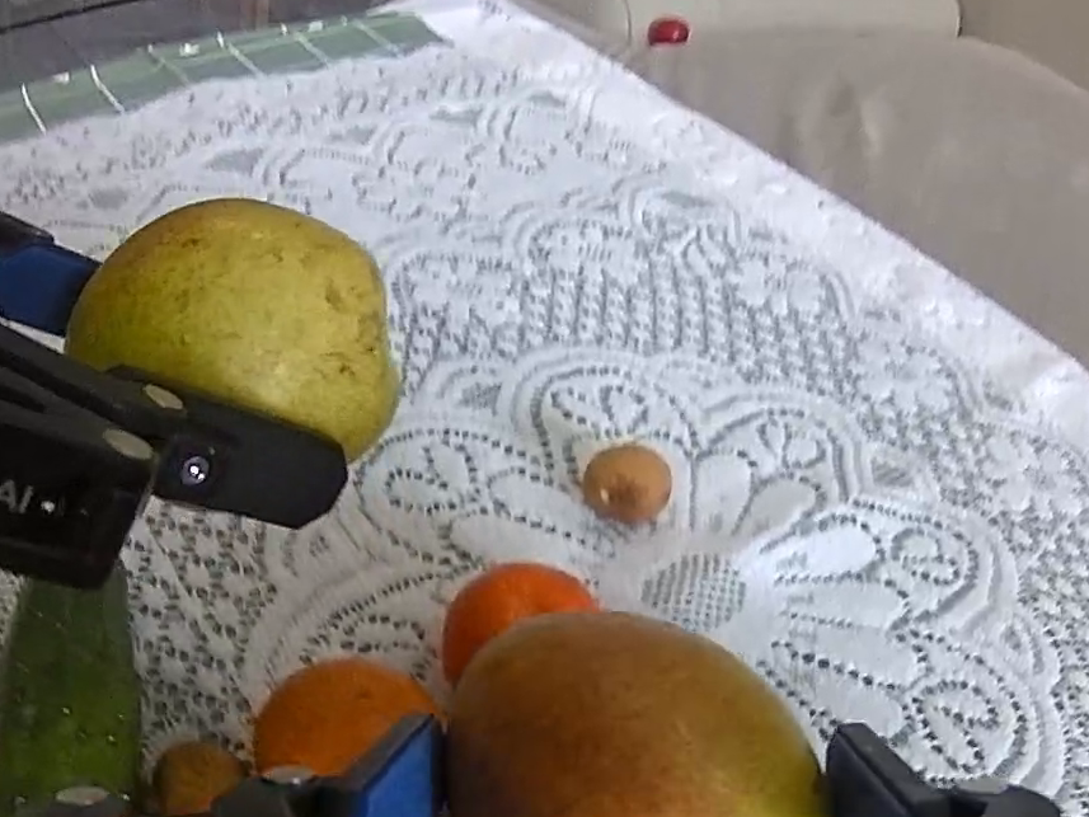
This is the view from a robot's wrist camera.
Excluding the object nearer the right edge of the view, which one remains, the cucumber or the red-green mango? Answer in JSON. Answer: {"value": "the cucumber"}
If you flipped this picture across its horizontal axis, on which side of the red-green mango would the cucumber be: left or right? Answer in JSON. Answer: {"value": "left"}
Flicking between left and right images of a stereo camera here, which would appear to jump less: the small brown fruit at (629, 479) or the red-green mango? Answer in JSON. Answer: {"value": "the small brown fruit"}
